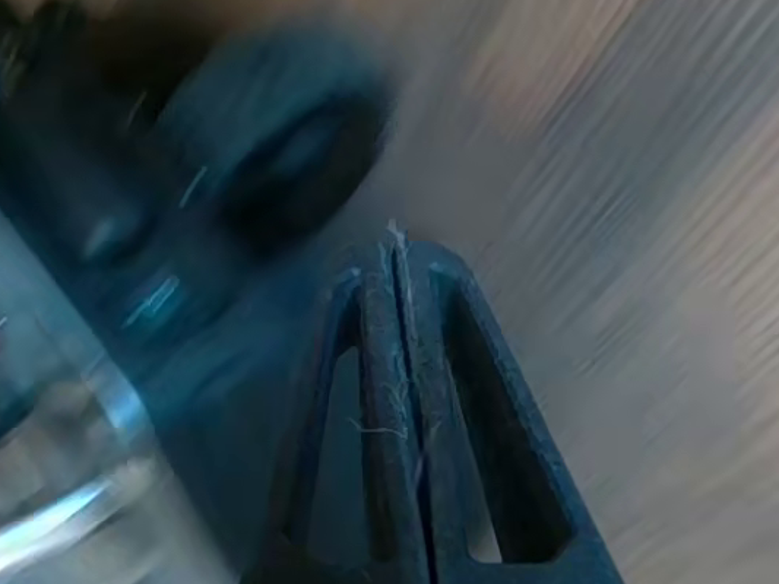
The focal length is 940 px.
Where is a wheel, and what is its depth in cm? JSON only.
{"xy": [272, 118], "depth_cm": 44.8}
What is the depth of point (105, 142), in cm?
41.9
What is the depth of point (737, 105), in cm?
37.3
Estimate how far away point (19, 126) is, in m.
0.40
